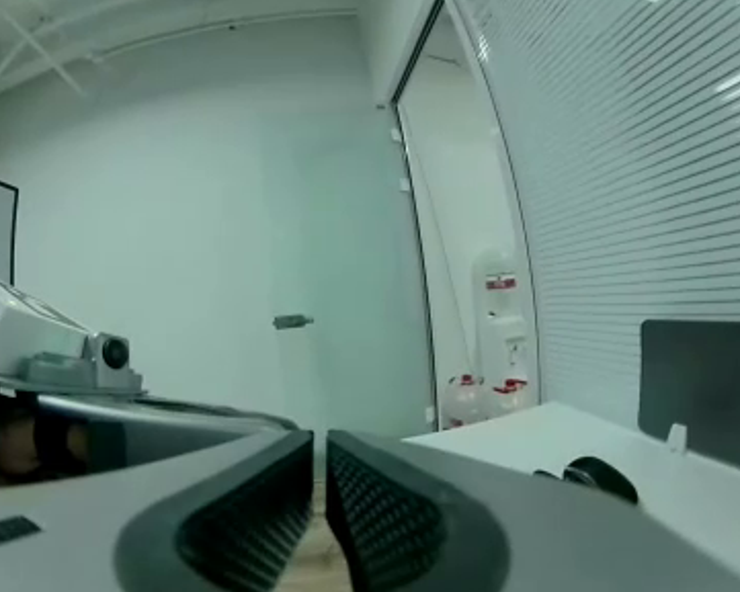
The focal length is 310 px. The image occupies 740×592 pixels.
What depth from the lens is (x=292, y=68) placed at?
68.53 inches

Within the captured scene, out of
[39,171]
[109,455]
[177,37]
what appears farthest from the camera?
[177,37]

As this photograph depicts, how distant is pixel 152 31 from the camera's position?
141.9 cm

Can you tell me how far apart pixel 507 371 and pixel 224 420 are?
191.0cm

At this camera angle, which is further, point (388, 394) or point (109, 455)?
point (388, 394)

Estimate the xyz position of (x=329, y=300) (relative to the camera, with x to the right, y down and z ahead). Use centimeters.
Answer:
(-21.8, 2.3, 163.9)

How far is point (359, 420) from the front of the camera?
162.9 cm

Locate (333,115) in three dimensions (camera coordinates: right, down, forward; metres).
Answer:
(-0.196, -1.107, 1.712)

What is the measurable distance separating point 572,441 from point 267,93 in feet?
7.36

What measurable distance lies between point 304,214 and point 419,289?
0.76 m

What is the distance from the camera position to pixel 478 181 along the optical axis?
2.08m

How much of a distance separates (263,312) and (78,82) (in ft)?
7.95

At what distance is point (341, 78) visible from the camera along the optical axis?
5.875 feet

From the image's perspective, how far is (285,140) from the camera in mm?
1660

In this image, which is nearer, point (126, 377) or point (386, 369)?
point (126, 377)

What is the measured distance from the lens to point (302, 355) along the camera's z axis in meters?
1.60

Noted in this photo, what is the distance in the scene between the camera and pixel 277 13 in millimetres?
1645

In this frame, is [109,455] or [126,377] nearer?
[109,455]

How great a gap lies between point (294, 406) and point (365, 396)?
1.282 feet

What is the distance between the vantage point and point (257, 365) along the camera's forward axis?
61.71 inches

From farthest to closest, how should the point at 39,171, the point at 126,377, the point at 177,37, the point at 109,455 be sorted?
the point at 177,37 > the point at 39,171 > the point at 126,377 > the point at 109,455

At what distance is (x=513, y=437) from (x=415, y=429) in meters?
1.12

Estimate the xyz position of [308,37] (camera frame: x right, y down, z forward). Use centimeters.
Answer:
(-37.3, -187.2, 179.1)
